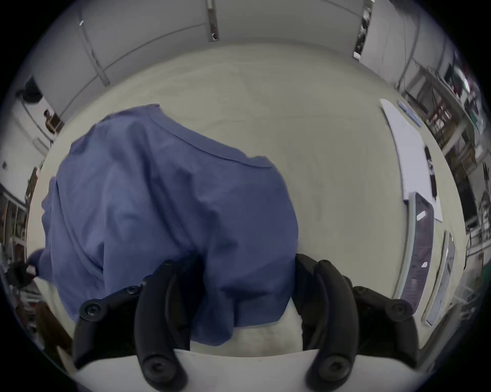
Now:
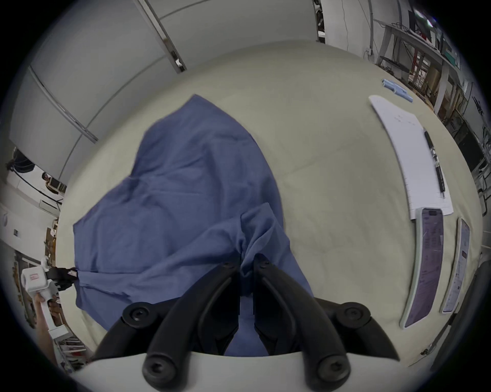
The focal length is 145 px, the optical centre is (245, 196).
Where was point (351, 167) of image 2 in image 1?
[355, 121]
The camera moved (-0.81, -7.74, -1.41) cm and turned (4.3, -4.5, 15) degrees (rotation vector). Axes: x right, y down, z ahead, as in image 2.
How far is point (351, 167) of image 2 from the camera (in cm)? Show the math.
In image 1: (355, 121)
Lens distortion: too large to triangulate
Depth by eye ~ 13.5 cm
